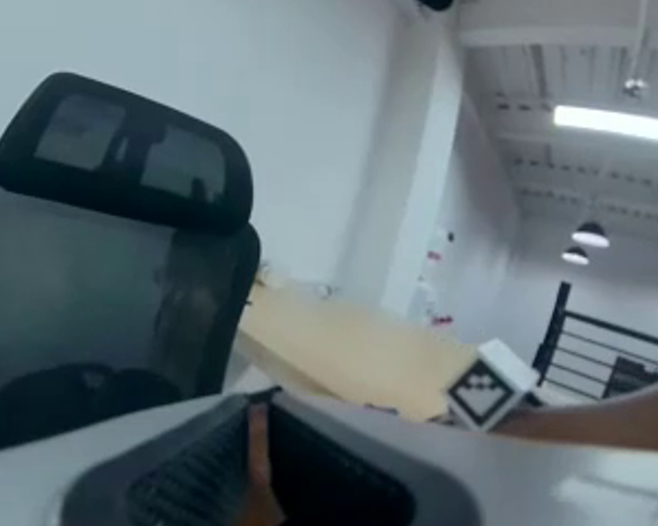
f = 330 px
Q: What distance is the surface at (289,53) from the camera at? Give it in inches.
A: Approximately 48.5 in.
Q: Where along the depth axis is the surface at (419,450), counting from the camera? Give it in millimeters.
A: Approximately 78 mm.
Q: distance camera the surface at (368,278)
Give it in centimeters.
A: Approximately 188.2 cm.
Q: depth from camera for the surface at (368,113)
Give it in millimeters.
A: Approximately 1740 mm.
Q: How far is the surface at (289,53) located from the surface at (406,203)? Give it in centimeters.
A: Approximately 99.3 cm.
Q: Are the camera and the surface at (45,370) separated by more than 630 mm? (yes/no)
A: No.
